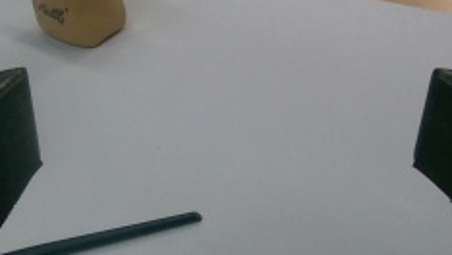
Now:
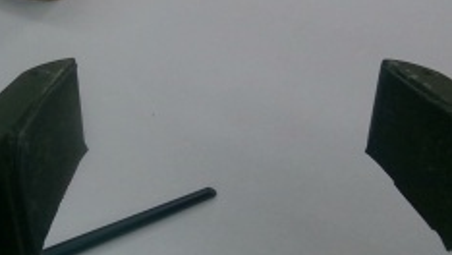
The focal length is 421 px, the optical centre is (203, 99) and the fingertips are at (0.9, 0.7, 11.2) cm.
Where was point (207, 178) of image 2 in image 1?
[196, 203]
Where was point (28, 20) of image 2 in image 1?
[65, 61]
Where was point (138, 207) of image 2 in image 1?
[123, 221]
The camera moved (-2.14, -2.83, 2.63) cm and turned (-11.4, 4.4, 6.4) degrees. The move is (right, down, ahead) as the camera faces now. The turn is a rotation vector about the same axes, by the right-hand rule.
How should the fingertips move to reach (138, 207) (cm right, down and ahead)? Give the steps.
Match in image 1: (123, 221)
Lens distortion: small
Without the rotation = (123, 221) rotated by (11.4, -4.4, -6.4) degrees = (102, 145)
Disparity in y = 145 - 207 = -62 px
Pixels from centre = 145 - 99 = 46 px
Depth = (focal length * move down - pixels from centre * move ahead) / disparity = (421 * (-2.83) - 46 * 2.63) / (-62) = (-1191.43 - 120.98) / (-62) = -1312.41 / (-62) = 21.2 cm
Right of the camera = (x - centre x) * depth / focal length = (138 - 203) * 21.2 / 421 = -3.3 cm
Down from the camera = (y - centre y) * depth / focal length = (207 - 99) * 21.2 / 421 = 5.4 cm
From the fingertips = (right, down, depth) - fingertips = (-3.3, 5.4, 21.2) - (0.9, 0.7, 11.2) = (-4.2, 4.7, 10.0) cm
Between the fingers? no
